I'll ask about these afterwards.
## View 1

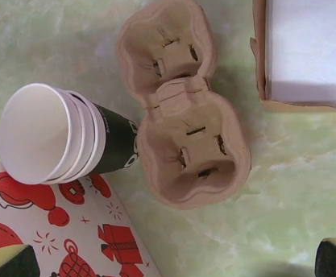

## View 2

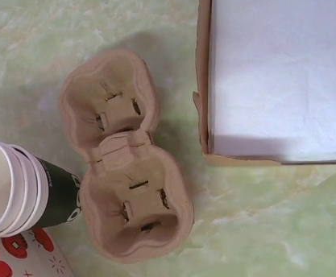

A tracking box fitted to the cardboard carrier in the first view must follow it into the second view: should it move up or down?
Down.
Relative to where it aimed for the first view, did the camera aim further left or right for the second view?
Right.
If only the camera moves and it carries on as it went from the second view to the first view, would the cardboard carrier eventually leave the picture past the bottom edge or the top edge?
The top edge.
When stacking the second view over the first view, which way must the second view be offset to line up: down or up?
Up.
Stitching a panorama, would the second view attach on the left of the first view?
No.
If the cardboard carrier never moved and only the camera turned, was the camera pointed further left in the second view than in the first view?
No.
